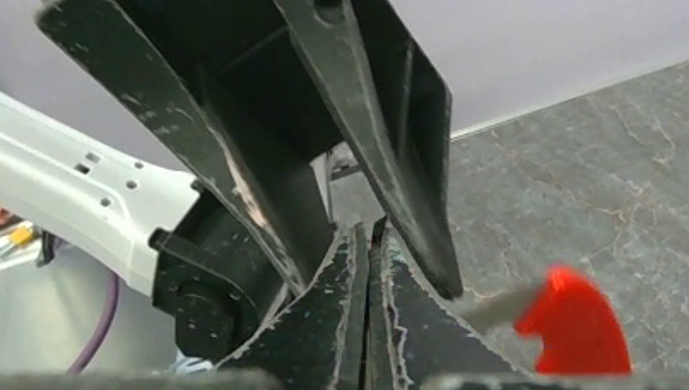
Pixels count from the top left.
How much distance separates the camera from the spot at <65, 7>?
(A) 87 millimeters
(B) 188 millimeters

(B) 188 millimeters

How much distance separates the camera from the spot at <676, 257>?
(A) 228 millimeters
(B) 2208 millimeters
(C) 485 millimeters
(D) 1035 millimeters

(C) 485 millimeters

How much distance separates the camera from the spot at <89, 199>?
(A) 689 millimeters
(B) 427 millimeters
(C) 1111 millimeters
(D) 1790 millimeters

(B) 427 millimeters

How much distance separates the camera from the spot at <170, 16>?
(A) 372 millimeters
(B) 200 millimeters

(B) 200 millimeters

